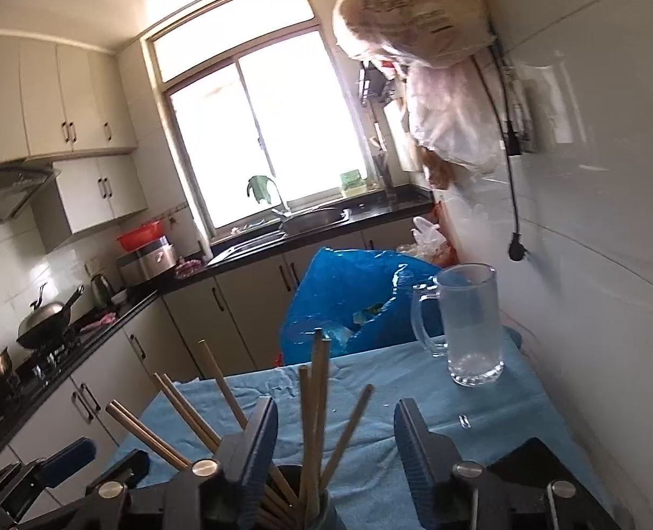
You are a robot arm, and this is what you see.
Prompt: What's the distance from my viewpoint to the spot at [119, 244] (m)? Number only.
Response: 2.008

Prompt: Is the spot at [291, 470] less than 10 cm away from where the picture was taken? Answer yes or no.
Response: no

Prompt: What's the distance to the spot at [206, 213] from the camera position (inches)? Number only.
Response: 84.4

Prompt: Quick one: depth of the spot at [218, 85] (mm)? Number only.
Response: 1889

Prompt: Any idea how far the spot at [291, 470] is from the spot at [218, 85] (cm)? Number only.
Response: 226.9

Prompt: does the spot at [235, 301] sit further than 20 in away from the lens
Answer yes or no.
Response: yes

